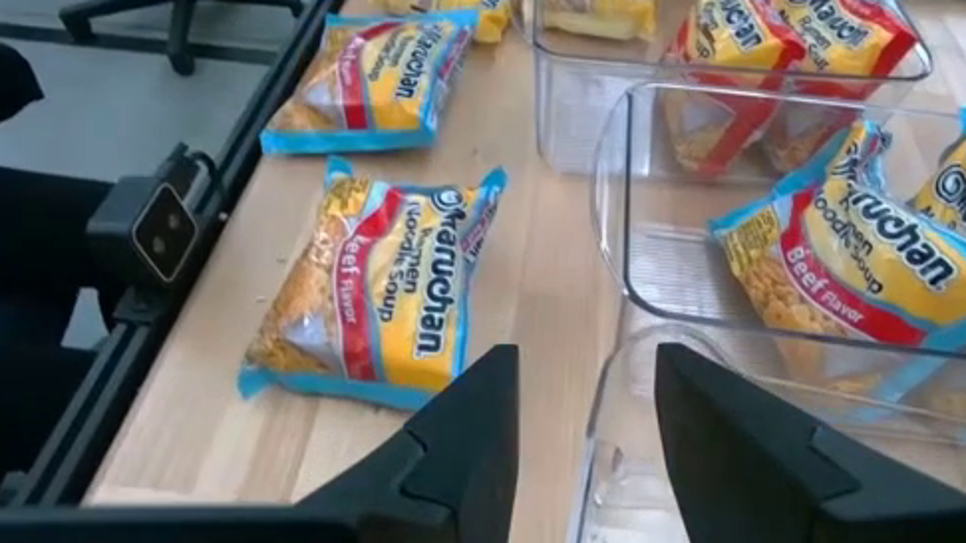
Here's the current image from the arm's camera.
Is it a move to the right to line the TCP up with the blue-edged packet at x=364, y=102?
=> No
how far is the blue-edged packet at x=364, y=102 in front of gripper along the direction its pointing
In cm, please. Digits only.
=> 34.3
